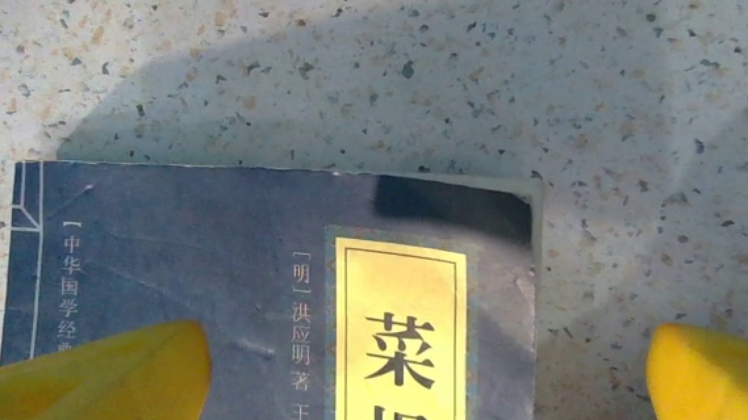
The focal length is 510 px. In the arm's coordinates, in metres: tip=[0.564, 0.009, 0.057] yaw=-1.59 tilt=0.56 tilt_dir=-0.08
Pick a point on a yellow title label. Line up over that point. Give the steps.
Yellow title label: pixel (401, 400)
Where the gripper would land: (424, 330)
Gap right in the image ≈ -0.006 m
Gap up in the image ≈ -0.016 m
Image right, in the arm's axes = (cos(yaw), sin(yaw)) = (cos(-1.59), sin(-1.59)) = (-0.019, -1.000)
Image up, in the arm's axes = (-sin(yaw), cos(yaw)) = (1.000, -0.019)
Move = gap right × image right + gap up × image up = -0.006 × (-0.019, -1.000) + (-0.016) × (1.000, -0.019) = (-0.016, 0.006) m
New position = tip + move = (0.564, 0.009) + (-0.016, 0.006) = (0.548, 0.015) m
Distance to move = √((-0.016)² + 0.006²) = 0.017 m
Lined up to begin with (within 0.02 m)? 0.017 < 0.02, so yes
